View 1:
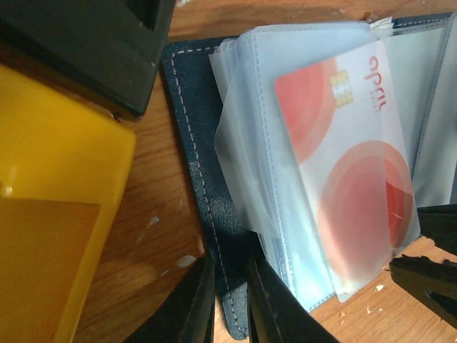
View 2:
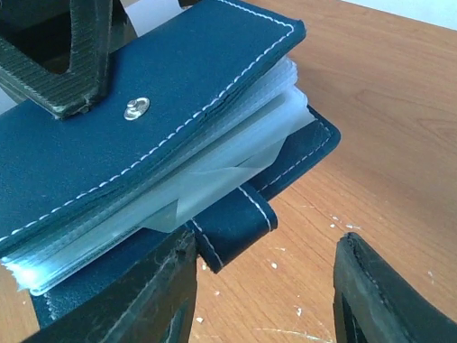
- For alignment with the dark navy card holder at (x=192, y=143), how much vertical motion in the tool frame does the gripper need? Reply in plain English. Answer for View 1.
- Looking through the wrist camera, the vertical separation between the gripper's forward line and the dark navy card holder at (x=192, y=143) is 4.2 centimeters up.
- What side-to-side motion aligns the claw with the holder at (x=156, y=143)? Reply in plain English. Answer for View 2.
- Compared with the fingertips, the holder at (x=156, y=143) sits off to the side by 3.0 centimeters to the left.
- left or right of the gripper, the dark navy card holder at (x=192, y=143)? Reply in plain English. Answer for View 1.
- Horizontally, the dark navy card holder at (x=192, y=143) is offset from the gripper to the left.
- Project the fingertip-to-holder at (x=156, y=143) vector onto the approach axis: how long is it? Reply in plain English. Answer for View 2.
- The approach-axis offset between the TCP and the holder at (x=156, y=143) is 1.0 centimeters.
